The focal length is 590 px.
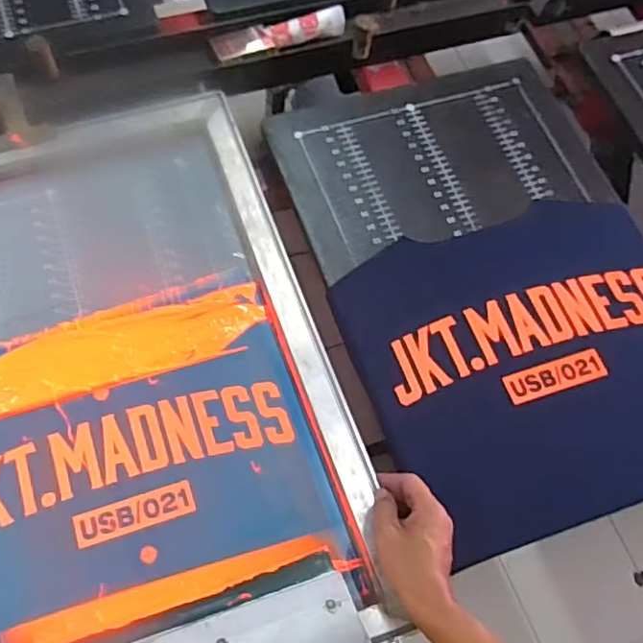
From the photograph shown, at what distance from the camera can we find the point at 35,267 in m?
0.66

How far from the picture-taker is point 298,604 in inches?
20.08

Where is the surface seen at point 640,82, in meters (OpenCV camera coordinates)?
(0.428, -0.317, 0.881)

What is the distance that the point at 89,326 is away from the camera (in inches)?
25.06

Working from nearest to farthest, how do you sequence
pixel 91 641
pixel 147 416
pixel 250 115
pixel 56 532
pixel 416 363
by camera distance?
pixel 91 641
pixel 56 532
pixel 147 416
pixel 416 363
pixel 250 115

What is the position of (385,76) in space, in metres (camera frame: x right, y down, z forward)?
(0.082, -0.329, 0.860)

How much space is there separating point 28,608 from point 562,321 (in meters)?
0.64

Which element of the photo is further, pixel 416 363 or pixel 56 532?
pixel 416 363

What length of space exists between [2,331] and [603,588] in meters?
1.31

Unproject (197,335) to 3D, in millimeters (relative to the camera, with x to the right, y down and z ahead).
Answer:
(-139, 19, 643)

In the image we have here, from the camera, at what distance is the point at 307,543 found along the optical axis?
550 mm

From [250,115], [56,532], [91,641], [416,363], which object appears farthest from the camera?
[250,115]

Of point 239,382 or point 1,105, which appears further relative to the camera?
point 1,105

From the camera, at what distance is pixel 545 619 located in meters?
1.26

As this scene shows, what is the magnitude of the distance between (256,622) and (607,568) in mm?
1112

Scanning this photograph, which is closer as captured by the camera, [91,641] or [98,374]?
[91,641]

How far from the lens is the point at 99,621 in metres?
0.50

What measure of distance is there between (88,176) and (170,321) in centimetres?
21.7

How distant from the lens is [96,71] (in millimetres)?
760

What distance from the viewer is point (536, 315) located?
0.71 meters

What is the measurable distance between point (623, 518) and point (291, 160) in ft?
3.76

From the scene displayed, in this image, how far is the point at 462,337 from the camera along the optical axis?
2.243 feet

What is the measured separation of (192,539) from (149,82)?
0.56 metres
